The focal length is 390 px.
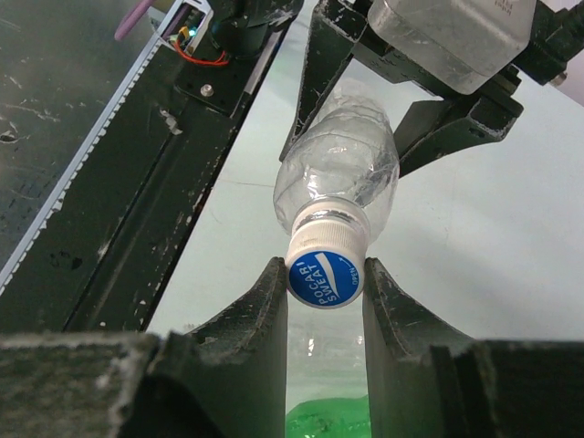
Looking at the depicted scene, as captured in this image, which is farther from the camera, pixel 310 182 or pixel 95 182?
pixel 95 182

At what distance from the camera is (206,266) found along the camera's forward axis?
16.89 inches

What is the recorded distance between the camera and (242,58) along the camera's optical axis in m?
0.488

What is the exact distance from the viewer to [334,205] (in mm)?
154

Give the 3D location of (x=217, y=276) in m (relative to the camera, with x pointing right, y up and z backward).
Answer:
(-0.078, -0.061, -0.430)

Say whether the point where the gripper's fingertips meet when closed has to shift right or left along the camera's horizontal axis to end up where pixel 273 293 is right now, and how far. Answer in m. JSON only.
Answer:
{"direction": "left", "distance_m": 0.018}

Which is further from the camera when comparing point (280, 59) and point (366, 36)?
point (280, 59)

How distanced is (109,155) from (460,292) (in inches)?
17.93

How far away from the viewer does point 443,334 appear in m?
0.076

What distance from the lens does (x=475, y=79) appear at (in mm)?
114

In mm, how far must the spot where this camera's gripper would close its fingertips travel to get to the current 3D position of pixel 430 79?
107

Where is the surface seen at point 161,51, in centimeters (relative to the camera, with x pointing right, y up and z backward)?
(-15.0, 19.4, -46.9)

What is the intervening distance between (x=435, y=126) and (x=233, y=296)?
30.3cm

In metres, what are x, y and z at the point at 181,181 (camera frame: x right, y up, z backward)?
(-0.120, 0.041, -0.442)

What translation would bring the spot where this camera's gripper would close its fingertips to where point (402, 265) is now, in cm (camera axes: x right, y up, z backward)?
(13.0, -4.1, -34.8)

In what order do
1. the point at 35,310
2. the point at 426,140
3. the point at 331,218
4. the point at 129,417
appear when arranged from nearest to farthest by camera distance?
1. the point at 129,417
2. the point at 331,218
3. the point at 426,140
4. the point at 35,310

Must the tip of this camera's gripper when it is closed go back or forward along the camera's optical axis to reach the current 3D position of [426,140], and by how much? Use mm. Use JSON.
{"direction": "forward", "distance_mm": 49}

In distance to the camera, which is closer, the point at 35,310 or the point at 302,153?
the point at 302,153

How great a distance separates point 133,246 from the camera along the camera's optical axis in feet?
1.352

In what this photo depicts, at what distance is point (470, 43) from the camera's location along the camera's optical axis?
0.345 ft

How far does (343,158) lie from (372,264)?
70 millimetres

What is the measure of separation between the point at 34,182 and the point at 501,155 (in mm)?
616

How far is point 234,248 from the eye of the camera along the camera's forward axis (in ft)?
1.452

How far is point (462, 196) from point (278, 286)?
508 mm

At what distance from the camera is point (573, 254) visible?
1.947 feet

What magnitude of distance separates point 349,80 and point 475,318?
37.0 centimetres

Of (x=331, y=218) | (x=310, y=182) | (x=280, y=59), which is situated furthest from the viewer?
(x=280, y=59)
